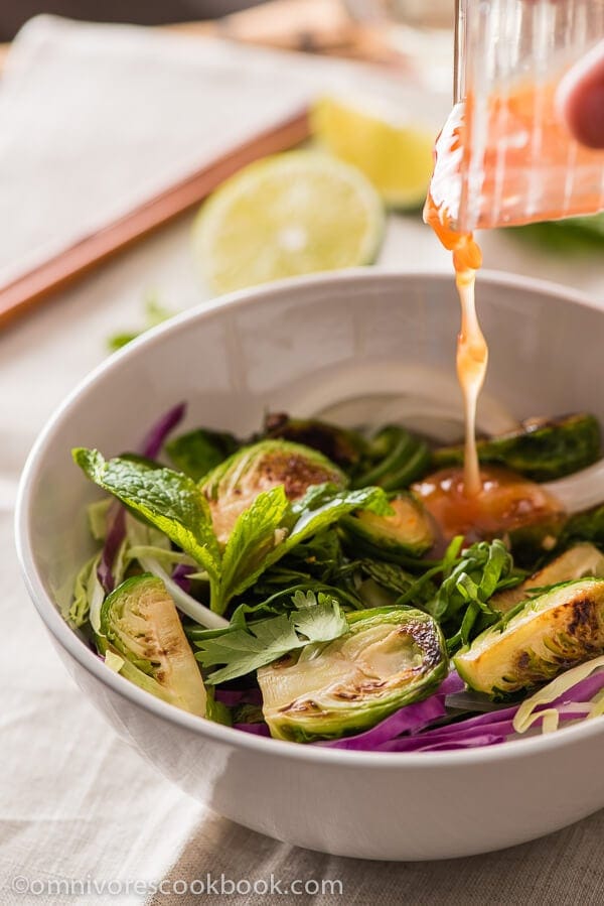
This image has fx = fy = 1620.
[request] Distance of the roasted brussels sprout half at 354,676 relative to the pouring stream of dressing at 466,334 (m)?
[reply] 0.083 m
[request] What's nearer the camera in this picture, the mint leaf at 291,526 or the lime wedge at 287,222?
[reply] The mint leaf
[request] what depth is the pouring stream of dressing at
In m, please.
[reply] 0.340 m
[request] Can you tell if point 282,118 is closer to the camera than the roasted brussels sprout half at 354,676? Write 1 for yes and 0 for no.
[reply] 0
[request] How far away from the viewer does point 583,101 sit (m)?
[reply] 0.276 m
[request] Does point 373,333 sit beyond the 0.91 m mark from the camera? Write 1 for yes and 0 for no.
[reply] 0
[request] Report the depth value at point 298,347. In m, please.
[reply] 0.382 m
